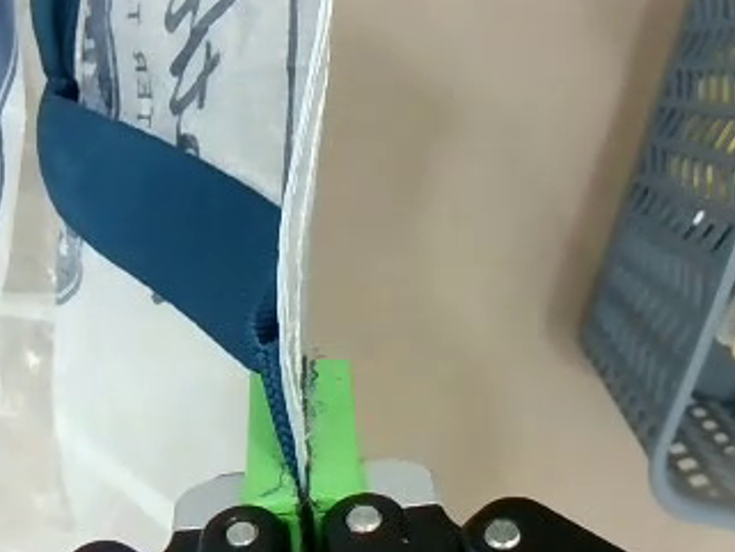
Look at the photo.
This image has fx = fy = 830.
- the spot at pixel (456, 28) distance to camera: 347 mm
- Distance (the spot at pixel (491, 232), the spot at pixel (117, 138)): 218 mm
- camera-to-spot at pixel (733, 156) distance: 259 mm
